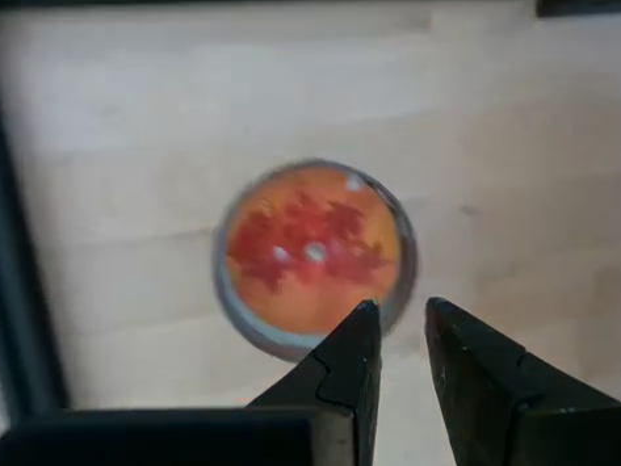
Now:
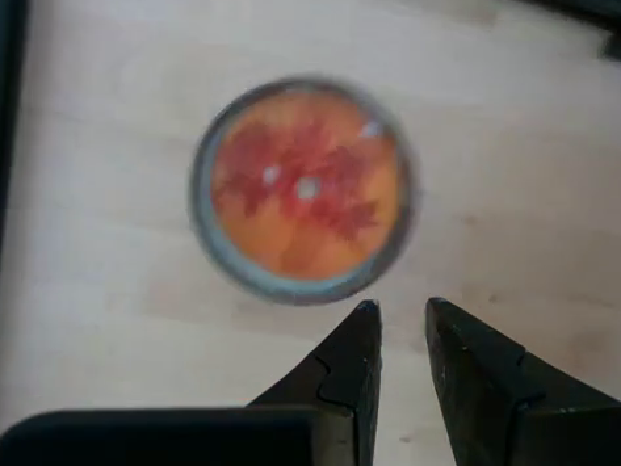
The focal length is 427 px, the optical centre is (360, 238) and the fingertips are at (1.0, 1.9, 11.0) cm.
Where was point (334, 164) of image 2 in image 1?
[332, 224]
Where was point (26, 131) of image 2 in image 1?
[53, 273]
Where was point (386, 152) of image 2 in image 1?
[373, 197]
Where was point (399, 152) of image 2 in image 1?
[384, 193]
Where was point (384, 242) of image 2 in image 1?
[398, 273]
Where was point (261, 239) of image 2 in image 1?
[291, 310]
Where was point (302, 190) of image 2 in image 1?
[312, 256]
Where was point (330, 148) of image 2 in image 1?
[324, 212]
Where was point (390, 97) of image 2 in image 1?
[364, 126]
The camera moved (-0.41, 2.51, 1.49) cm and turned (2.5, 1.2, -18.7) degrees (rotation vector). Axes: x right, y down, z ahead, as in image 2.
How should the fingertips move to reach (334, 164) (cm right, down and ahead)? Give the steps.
Match in image 1: (332, 224)
Lens distortion: small
With the camera's turn undone = (332, 224) rotated by (-2.5, -1.2, 18.7) degrees = (326, 233)
Shift in y = 233 - 164 = 69 px
Pixels from centre = 233 - 238 = -5 px
Depth = (focal length × move down - pixels from centre × move ahead) / shift = (427 × 2.51 - (-5) × 1.49) / 69 = (1071.77 - (-7.45)) / 69 = 1079.22 / 69 = 15.6 cm
Right of the camera = (x - centre x) × depth / focal length = (334 - 360) × 15.6 / 427 = -0.9 cm
Down from the camera = (y - centre y) × depth / focal length = (164 - 238) × 15.6 / 427 = -2.7 cm
From the fingertips = (right, down, depth) - fingertips = (-0.9, -2.7, 15.6) - (1.0, 1.9, 11.0) = (-1.9, -4.6, 4.6) cm
Between the fingers? no
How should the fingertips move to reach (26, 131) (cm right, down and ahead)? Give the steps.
Match in image 1: (53, 273)
Lens distortion: small
With the camera's turn undone = (53, 273) rotated by (-2.5, -1.2, 18.7) degrees = (42, 189)
Shift in y = 189 - 131 = 58 px
Pixels from centre = 189 - 238 = -49 px
Depth = (focal length × move down - pixels from centre × move ahead) / shift = (427 × 2.51 - (-49) × 1.49) / 58 = (1071.77 - (-73.01)) / 58 = 1144.78 / 58 = 19.7 cm
Right of the camera ≈ -15.6 cm
Down from the camera ≈ -5.0 cm
From the fingertips = (right, down, depth) - fingertips = (-15.6, -5.0, 19.7) - (1.0, 1.9, 11.0) = (-16.6, -6.9, 8.7) cm
Between the fingers? no
